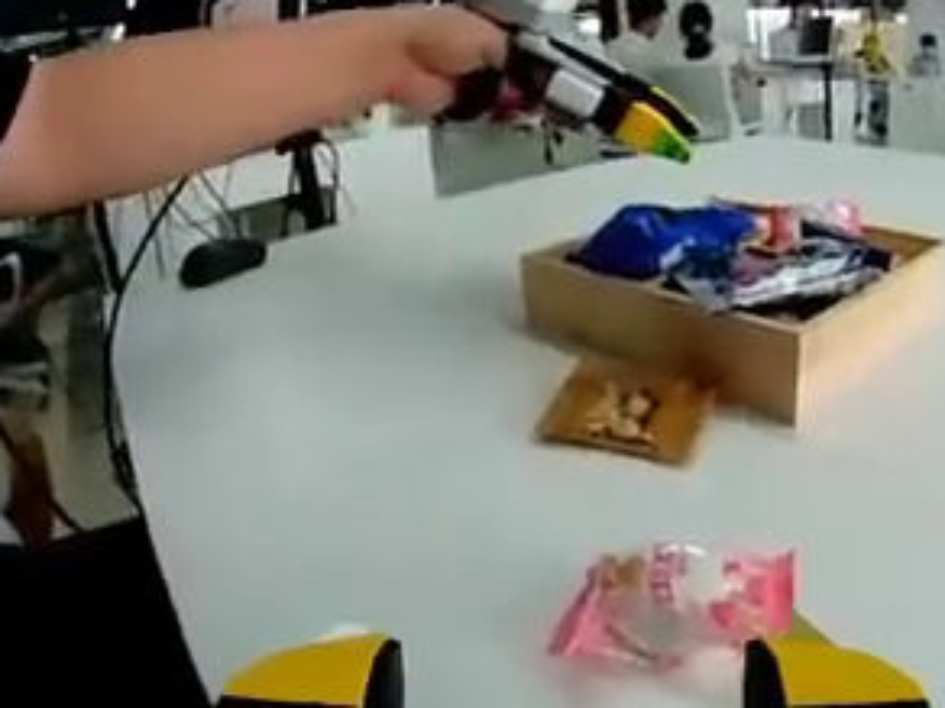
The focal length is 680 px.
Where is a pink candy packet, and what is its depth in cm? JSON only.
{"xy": [661, 602], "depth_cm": 17.6}
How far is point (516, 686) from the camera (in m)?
0.177
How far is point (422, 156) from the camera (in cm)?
220.9
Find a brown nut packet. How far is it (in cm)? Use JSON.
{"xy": [610, 408], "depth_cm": 31.0}
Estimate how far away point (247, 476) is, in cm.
28.8
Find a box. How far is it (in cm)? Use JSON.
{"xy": [768, 366], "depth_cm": 29.9}
